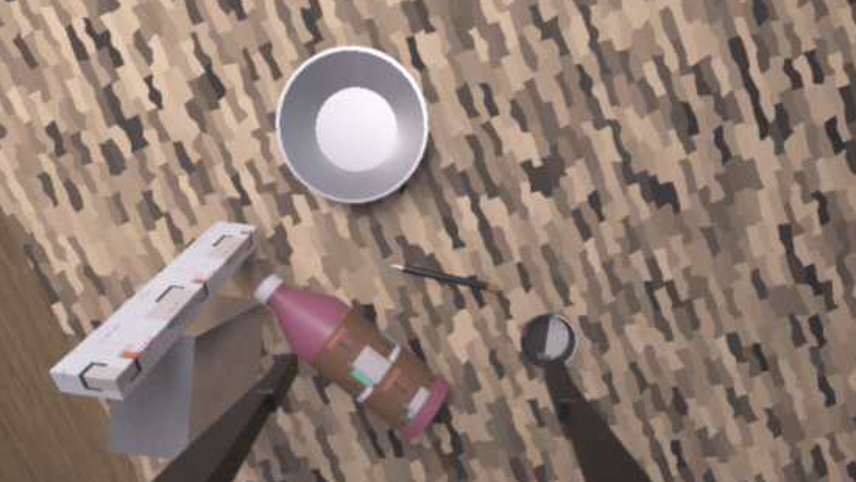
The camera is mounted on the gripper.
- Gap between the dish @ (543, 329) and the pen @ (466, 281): 4.4 centimeters
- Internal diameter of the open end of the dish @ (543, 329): 5.5 centimeters
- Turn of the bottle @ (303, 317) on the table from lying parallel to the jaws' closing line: 37°
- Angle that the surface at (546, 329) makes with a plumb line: 90°
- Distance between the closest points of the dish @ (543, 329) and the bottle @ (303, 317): 8.2 centimeters
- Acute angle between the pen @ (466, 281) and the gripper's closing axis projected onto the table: 11°
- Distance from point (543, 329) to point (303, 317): 24.3 centimeters
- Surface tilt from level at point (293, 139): 39°
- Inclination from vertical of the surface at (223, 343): 0°
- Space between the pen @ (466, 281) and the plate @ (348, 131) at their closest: 7.0 centimeters
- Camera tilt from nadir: 5°
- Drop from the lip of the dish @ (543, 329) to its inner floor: 1.3 centimeters
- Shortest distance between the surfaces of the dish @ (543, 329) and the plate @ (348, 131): 18.9 centimeters
